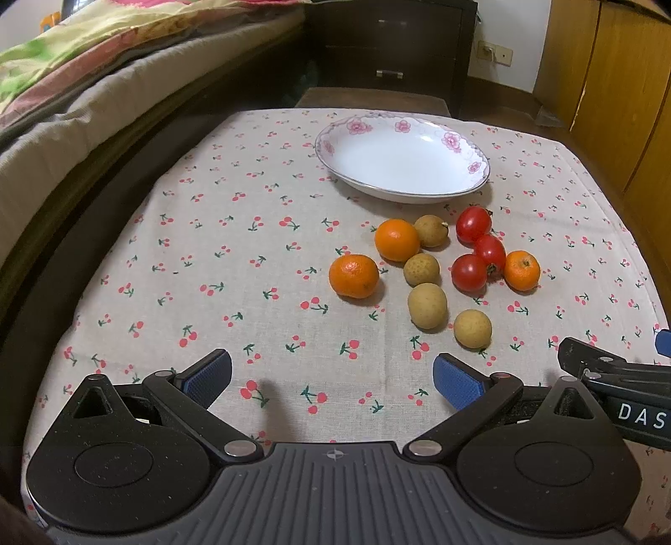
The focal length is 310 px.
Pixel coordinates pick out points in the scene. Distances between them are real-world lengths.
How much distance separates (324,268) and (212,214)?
0.129 metres

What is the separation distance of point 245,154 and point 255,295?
0.220m

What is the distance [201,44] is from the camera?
0.332m

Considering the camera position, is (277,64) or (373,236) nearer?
(373,236)

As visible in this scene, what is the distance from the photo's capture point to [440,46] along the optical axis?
799mm

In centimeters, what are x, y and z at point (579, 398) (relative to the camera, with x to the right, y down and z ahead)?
(7.0, 3.3, 6.5)

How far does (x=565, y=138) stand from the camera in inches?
35.18

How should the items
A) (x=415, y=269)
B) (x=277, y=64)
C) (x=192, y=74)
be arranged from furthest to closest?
(x=277, y=64), (x=192, y=74), (x=415, y=269)

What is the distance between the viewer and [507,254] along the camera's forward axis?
0.255 m

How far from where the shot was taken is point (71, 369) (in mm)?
173

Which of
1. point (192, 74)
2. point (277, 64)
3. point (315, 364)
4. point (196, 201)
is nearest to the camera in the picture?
point (315, 364)

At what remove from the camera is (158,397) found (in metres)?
0.078

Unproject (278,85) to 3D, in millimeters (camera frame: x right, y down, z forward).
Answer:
(-146, -508, 679)

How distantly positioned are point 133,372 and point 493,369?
0.249 meters

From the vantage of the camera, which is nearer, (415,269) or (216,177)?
(415,269)

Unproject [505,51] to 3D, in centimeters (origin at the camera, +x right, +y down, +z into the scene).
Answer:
(79.7, -108.1, 99.6)

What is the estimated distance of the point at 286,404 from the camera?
0.179m

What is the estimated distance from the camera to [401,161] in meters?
0.336

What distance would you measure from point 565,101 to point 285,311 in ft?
4.503

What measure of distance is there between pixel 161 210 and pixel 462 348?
298mm

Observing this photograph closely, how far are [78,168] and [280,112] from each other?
0.327 m

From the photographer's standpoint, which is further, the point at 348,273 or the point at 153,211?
the point at 153,211

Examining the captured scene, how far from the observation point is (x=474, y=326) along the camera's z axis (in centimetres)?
19.0
